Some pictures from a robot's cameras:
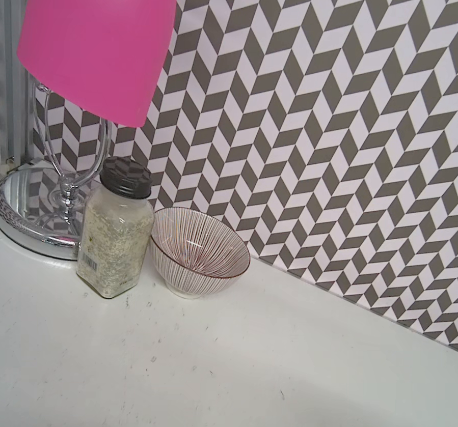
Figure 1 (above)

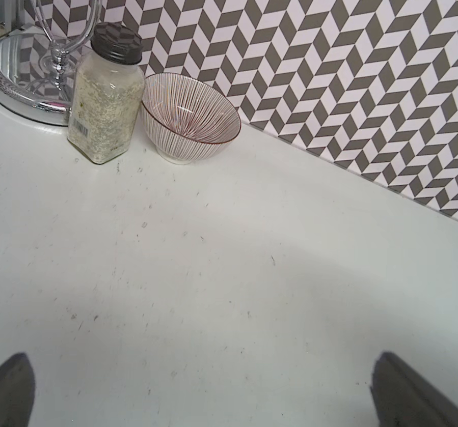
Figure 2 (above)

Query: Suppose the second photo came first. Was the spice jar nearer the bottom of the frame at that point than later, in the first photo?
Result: No.
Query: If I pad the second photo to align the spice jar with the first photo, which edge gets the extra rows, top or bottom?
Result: Top.
